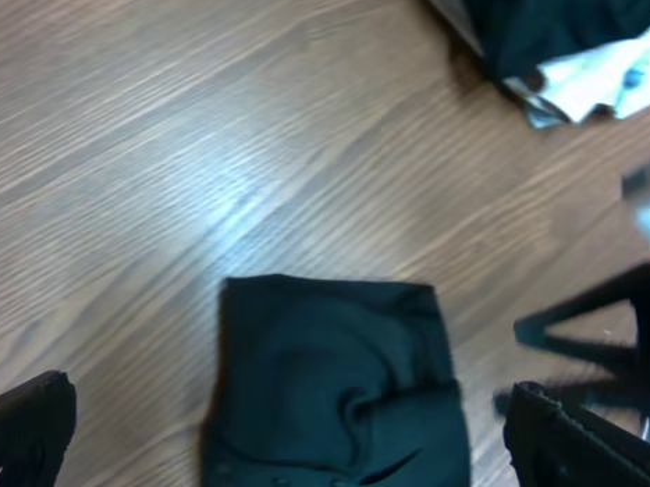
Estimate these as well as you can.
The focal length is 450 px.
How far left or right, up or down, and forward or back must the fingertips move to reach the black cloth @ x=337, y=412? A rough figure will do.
Right by 28 millimeters, down by 155 millimeters, forward by 139 millimeters.
